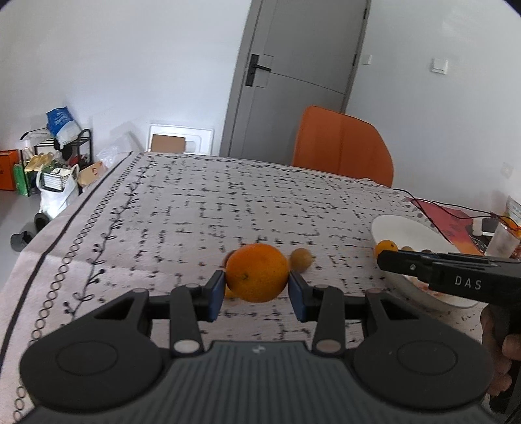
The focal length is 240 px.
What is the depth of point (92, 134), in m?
1.42
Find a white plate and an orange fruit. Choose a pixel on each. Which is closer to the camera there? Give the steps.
White plate: at (404, 231), depth ≈ 34.8 cm
Orange fruit: at (257, 270), depth ≈ 13.6 cm
Depths: 13.6 < 34.8
Answer: orange fruit
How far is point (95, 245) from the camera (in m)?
0.21
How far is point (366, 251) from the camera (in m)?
0.32
